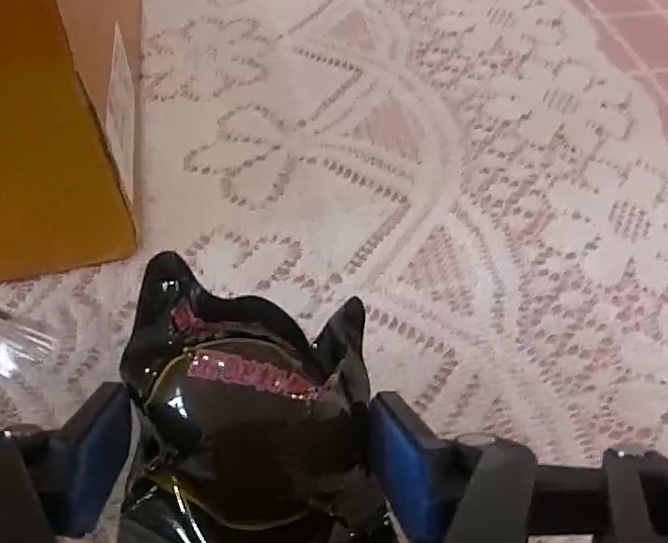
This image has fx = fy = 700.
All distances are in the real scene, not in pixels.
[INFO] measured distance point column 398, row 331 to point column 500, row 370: 1.3 in
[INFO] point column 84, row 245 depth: 8.4 in
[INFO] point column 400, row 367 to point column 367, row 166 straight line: 3.2 in
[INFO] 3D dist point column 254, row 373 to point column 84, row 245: 4.4 in
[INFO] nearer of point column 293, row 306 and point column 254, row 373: point column 254, row 373
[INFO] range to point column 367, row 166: 9.8 in
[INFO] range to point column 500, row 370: 7.8 in
